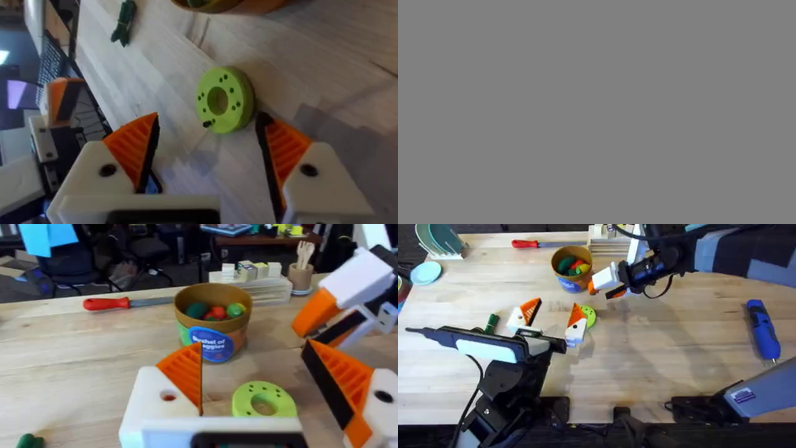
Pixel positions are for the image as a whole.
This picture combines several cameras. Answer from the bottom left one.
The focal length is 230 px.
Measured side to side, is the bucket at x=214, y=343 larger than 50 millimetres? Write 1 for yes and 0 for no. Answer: 1
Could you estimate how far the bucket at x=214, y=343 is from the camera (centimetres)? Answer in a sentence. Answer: From the viewpoint of this photo, the bucket at x=214, y=343 is 36.8 centimetres away.
